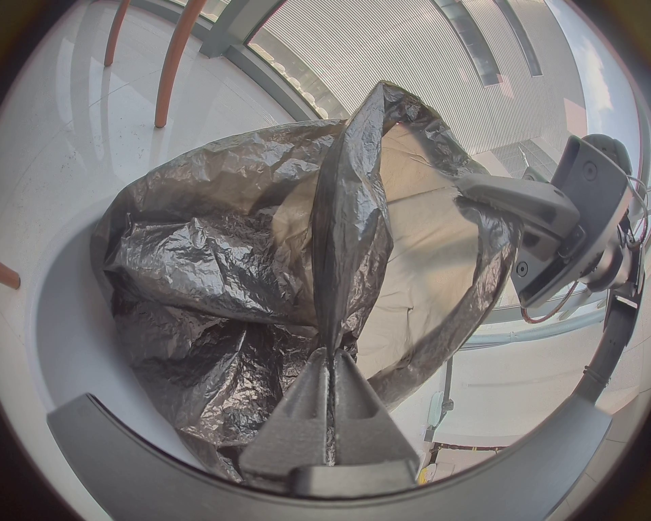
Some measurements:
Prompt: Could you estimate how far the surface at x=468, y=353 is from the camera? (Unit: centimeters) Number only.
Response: 216.3

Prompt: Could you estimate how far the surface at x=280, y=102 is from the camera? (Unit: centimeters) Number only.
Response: 49.9

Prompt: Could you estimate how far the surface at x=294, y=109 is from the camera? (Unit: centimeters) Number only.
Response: 51.9

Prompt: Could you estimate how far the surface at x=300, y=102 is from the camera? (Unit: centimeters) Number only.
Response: 52.3

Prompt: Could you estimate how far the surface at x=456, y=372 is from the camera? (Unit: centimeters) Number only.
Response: 215.7

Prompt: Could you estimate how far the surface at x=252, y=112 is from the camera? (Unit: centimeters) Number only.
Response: 41.8

